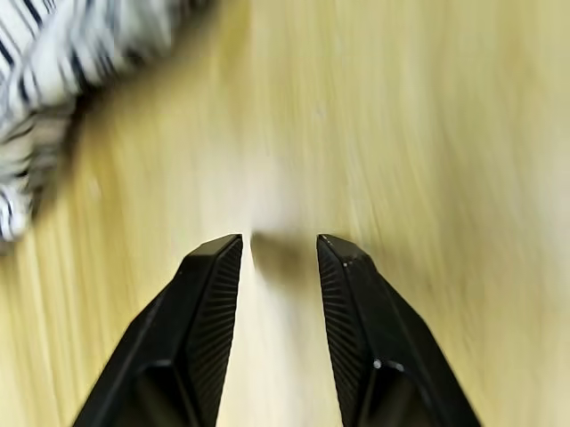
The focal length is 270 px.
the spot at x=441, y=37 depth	8.7cm
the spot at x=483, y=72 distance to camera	8.4cm
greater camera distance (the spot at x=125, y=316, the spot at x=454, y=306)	The spot at x=125, y=316
